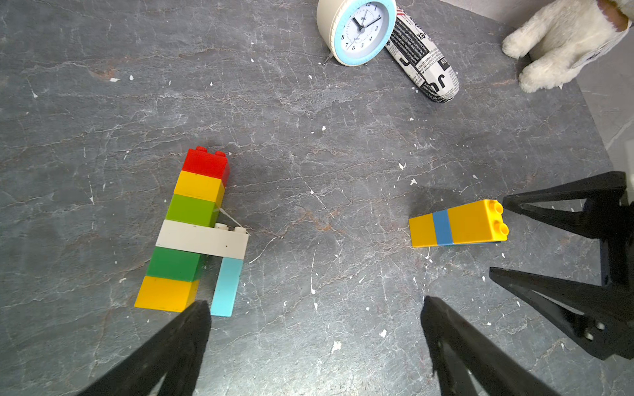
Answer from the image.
Seen from the camera, does reaching the yellow lego brick at pixel (163, 294) from its left put the hand between the striped lego column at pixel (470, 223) and the yellow lego brick at pixel (163, 294)?
a) no
b) yes
=> a)
Assuming the lens faces north, is the yellow lego brick at pixel (163, 294) east or west of the striped lego column?
a) west
b) east
=> a)
